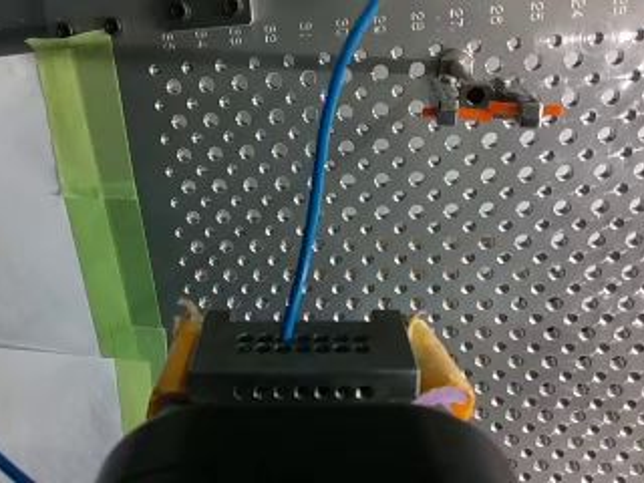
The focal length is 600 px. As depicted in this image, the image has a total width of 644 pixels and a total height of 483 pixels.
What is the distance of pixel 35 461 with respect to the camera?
480 mm

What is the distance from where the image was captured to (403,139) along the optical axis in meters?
0.35

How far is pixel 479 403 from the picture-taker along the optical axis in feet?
1.32

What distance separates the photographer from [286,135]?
357 millimetres

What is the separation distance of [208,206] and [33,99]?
12.5 centimetres

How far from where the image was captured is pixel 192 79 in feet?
1.16

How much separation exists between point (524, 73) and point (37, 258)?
0.33 meters

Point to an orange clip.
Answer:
[479,101]

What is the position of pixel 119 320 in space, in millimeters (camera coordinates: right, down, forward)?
(-141, 55, 415)

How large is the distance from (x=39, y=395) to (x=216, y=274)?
184 mm

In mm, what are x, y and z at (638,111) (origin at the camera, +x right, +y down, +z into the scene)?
(167, -68, 332)

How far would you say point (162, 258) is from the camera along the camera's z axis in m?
0.40

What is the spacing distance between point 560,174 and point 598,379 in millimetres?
136

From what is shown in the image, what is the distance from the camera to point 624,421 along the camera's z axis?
39.5 cm

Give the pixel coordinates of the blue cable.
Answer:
(314,202)

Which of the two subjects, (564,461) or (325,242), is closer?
(325,242)

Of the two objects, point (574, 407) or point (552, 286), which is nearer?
point (552, 286)

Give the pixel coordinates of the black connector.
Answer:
(302, 361)

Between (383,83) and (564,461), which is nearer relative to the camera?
(383,83)

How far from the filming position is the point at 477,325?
1.260ft
